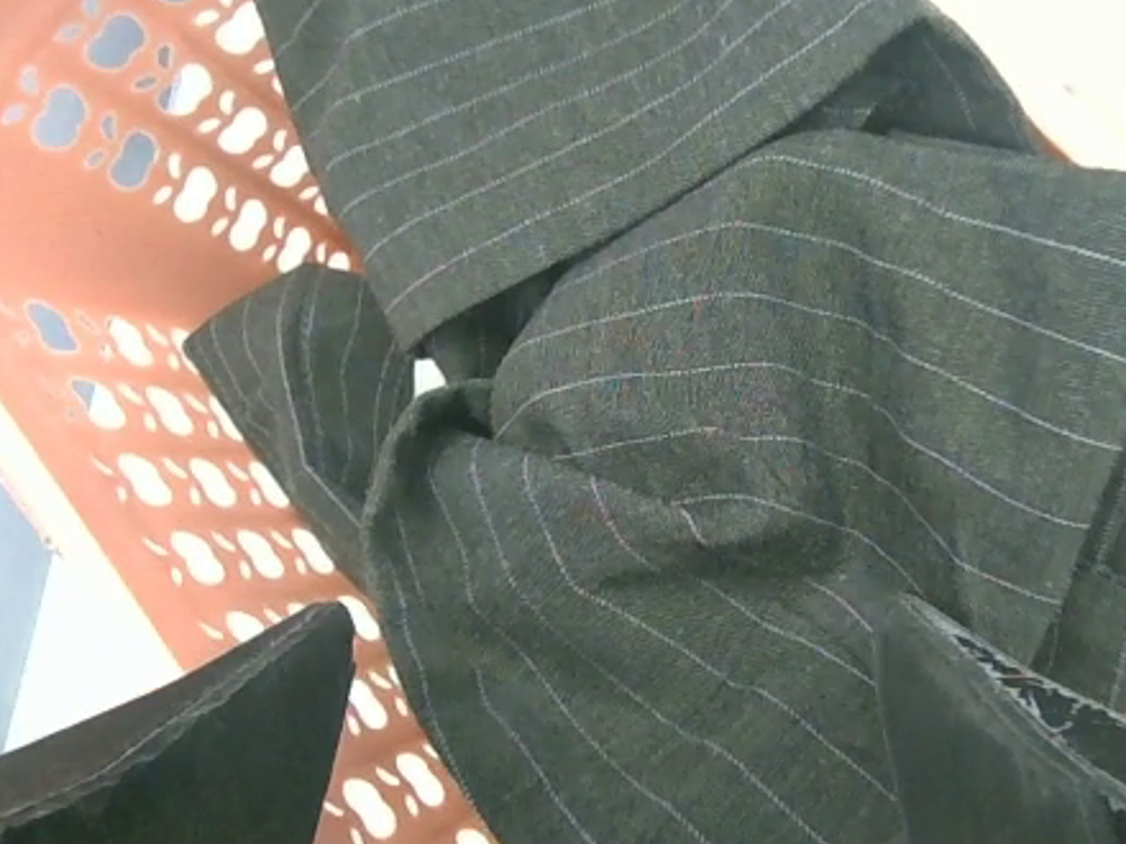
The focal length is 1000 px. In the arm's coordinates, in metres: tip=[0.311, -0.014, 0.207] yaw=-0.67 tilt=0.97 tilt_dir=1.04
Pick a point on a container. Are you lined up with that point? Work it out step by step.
Container: at (80, 175)
Spot straight below the gripper: (629, 615)
Gap right in the image ~ -0.148 m
Gap up in the image ~ 0.103 m
Image right, in the arm's axes = (cos(yaw), sin(yaw)) = (cos(-0.67), sin(-0.67)) = (0.784, -0.621)
Image up, in the arm's axes = (-sin(yaw), cos(yaw)) = (0.621, 0.784)
Move = gap right * image right + gap up * image up = -0.148 * (0.784, -0.621) + 0.103 * (0.621, 0.784) = (-0.052, 0.173) m
Target = tip + move = (0.311, -0.014) + (-0.052, 0.173) = (0.259, 0.159) m
Distance to move = sqrt((-0.052)**2 + 0.173**2) = 0.181 m
Lined up (within 0.02 m)? 0.181 >= 0.02, so no
